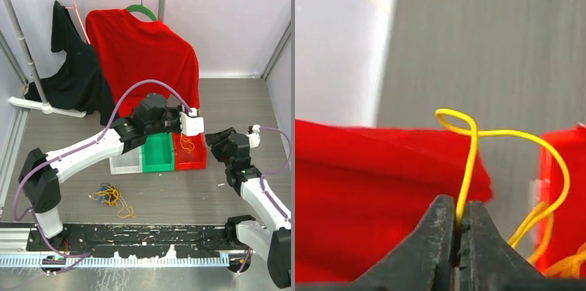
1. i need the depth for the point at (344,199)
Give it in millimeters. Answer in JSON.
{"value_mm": 313}
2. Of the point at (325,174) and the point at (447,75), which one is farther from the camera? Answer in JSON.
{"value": "point at (447,75)"}
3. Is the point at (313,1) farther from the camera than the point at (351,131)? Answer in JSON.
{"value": true}
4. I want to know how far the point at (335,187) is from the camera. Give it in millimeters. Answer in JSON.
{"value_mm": 305}
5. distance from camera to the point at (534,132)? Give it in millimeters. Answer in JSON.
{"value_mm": 451}
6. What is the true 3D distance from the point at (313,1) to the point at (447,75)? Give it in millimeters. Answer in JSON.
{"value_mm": 206}
